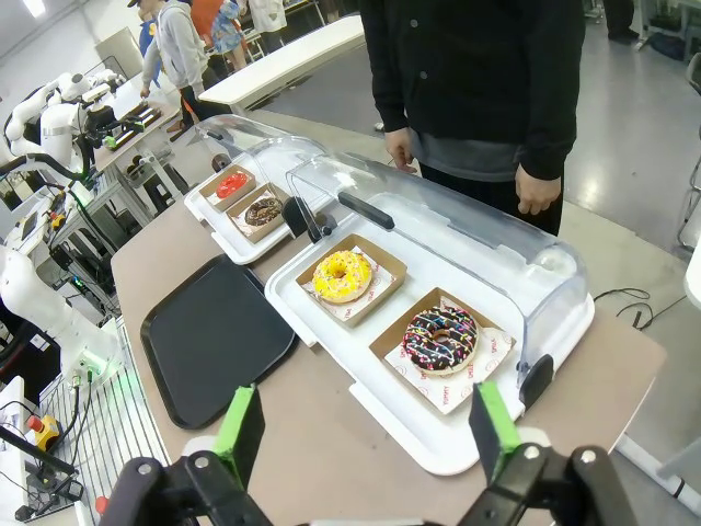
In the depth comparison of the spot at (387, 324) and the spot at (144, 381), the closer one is the spot at (387, 324).
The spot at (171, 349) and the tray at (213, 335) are 10.1 cm apart.
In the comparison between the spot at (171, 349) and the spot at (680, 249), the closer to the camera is the spot at (171, 349).
